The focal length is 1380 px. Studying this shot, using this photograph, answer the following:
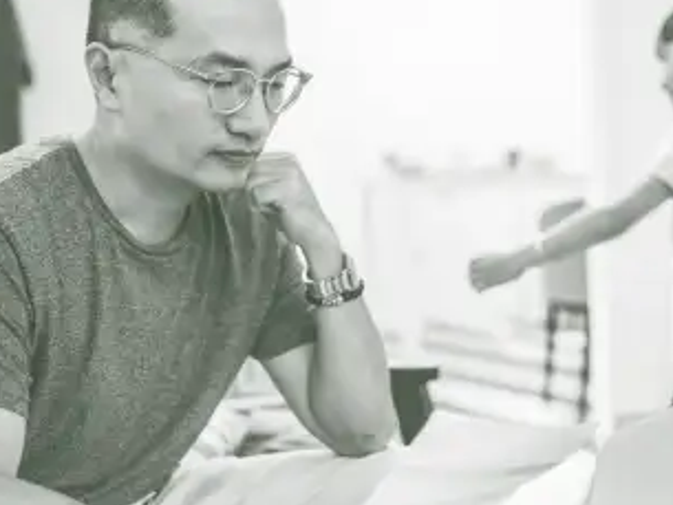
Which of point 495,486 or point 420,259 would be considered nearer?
point 495,486

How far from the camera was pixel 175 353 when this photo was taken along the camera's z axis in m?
1.59

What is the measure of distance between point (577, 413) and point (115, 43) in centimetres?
323

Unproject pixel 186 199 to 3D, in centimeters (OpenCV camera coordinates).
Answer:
(-17, -6, 160)

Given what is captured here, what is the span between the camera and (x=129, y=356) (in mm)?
1539

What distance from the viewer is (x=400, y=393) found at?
7.49 ft

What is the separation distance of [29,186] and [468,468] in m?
0.56

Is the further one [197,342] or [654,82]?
[654,82]

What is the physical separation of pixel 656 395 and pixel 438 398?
3.50ft

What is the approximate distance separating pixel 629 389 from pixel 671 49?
1965 mm

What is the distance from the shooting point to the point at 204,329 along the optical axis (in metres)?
1.63

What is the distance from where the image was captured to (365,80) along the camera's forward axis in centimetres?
537

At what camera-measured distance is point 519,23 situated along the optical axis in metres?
5.47

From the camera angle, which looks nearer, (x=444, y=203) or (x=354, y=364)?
(x=354, y=364)

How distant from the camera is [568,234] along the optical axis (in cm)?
255

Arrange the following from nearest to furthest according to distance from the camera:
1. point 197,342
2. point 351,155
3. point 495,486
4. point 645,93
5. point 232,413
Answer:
point 495,486
point 197,342
point 232,413
point 645,93
point 351,155

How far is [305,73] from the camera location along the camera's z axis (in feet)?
5.04

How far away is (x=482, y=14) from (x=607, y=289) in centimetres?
156

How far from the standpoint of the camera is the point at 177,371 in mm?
1600

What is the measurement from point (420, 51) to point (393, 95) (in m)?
0.20

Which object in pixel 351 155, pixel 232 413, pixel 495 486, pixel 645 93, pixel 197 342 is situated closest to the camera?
pixel 495 486

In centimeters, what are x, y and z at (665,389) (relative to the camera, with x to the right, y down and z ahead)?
(105, 44, 436)

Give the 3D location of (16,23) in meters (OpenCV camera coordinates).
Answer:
(-0.96, -0.69, 4.28)
